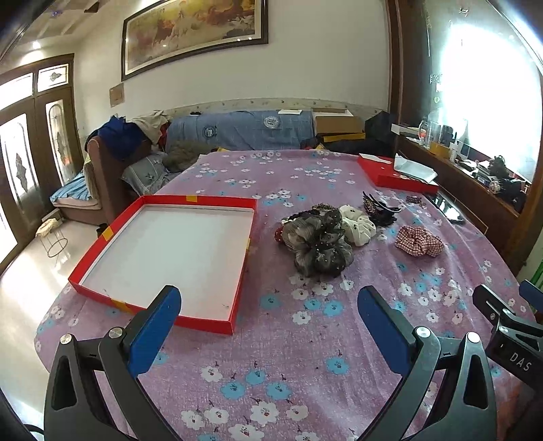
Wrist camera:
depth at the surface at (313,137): 147.9 cm.
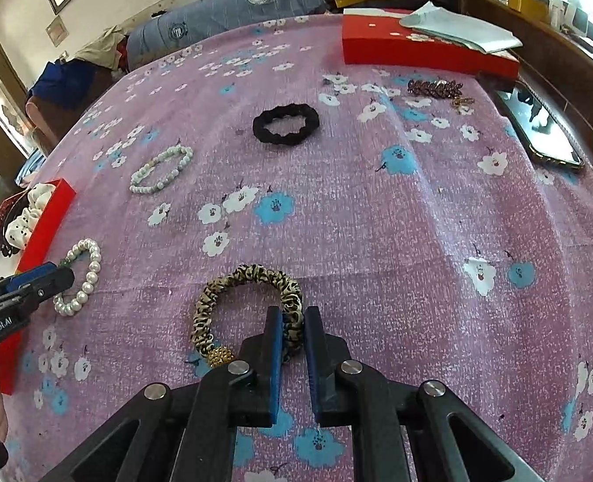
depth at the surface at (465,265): 11.9 cm.
